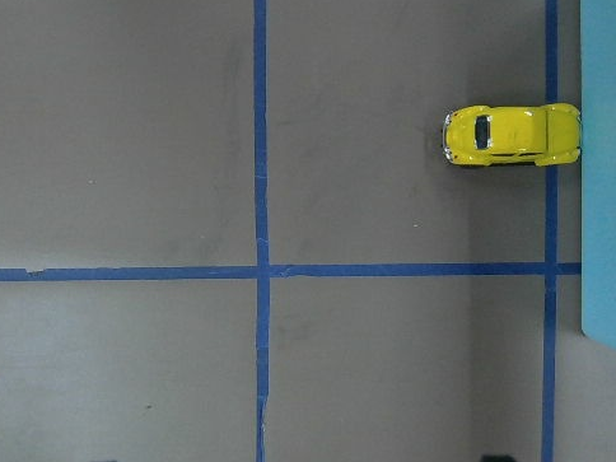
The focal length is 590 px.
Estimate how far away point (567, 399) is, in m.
0.49
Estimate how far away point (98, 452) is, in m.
0.49
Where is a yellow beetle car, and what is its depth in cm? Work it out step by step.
Location: (483, 136)
Endpoints: (443, 134), (579, 134)
Apparent span = 579 - 443 = 136 px
Physical span ≈ 10.2 cm
Depth = focal length · physical span / apparent span = 590 · 10.2 / 136 = 44.2 cm
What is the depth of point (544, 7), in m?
0.48
